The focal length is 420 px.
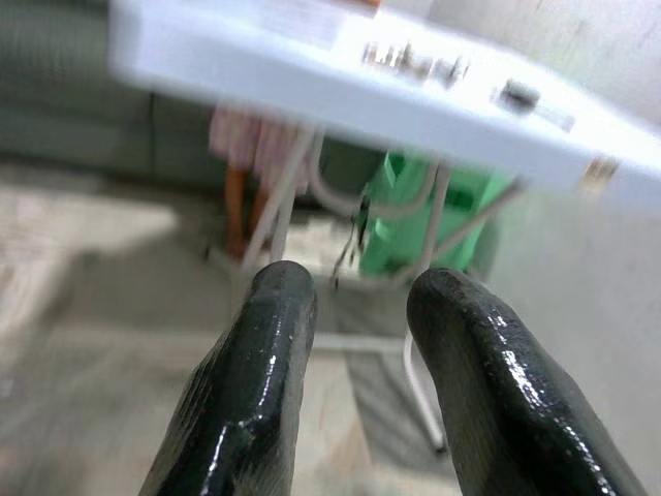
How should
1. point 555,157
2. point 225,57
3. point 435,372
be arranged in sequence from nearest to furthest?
point 435,372 → point 225,57 → point 555,157

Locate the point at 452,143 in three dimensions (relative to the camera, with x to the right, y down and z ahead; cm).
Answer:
(8.7, -7.6, 31.9)

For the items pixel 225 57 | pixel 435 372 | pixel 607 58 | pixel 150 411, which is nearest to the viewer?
pixel 435 372

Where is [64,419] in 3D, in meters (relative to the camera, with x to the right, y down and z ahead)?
(-0.515, 0.330, 0.771)

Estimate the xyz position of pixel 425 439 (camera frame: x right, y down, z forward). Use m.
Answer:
(0.191, 0.437, 0.924)

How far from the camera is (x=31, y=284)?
3.015 ft

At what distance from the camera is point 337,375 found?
3.229 feet

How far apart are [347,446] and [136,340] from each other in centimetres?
50.3

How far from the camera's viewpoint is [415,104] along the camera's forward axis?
300mm

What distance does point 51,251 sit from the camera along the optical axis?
3.297 feet

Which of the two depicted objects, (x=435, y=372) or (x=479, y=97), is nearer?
(x=435, y=372)

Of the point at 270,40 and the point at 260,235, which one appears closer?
the point at 270,40

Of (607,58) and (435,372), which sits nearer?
(435,372)

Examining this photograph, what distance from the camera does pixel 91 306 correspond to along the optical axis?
0.922m

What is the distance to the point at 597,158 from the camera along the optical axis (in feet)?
1.156

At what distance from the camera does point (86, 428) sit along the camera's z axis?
77.0cm

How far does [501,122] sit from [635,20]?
994mm

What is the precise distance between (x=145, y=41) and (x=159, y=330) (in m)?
0.803

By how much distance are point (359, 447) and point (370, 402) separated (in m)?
0.111

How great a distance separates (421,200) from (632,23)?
70.5 centimetres

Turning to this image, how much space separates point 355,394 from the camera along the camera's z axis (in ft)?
3.151

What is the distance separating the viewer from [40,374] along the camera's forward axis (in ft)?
2.617

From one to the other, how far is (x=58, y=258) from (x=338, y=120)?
38.67 inches
